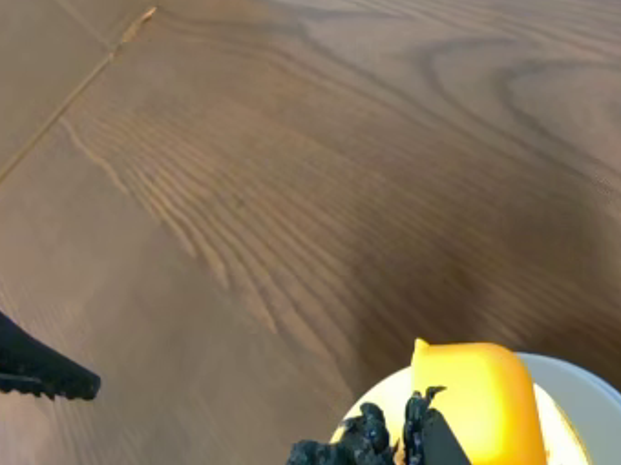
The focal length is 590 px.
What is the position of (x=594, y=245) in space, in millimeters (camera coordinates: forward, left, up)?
(326, -165, -7)

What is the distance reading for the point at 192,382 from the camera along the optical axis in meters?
0.453

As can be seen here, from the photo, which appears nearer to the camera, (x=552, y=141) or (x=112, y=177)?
(x=552, y=141)

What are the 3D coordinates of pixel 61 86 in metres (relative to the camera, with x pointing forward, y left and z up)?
(0.853, 0.335, 0.198)

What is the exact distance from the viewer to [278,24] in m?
0.664

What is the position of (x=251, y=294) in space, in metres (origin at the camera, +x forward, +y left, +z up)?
(0.467, 0.044, -0.048)

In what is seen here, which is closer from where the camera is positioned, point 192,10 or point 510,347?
point 510,347

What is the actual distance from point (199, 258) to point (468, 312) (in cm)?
25.9

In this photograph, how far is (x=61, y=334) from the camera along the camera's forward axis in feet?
1.906

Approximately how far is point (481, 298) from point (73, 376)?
22.5cm

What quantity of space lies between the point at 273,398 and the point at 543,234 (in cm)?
20.7

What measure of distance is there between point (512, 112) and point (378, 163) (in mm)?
108

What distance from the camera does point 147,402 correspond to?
46.8 centimetres

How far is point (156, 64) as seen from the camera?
2.555ft

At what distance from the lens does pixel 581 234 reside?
334 millimetres

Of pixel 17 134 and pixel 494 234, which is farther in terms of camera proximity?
pixel 17 134

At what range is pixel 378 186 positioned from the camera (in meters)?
0.449

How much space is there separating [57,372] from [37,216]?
54.9 cm

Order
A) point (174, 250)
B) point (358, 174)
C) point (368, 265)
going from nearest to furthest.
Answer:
point (368, 265) → point (358, 174) → point (174, 250)

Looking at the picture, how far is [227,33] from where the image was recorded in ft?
2.357

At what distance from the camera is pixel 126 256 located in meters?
0.591

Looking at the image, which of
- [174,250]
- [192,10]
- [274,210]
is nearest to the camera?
[274,210]

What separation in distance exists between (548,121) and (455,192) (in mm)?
79
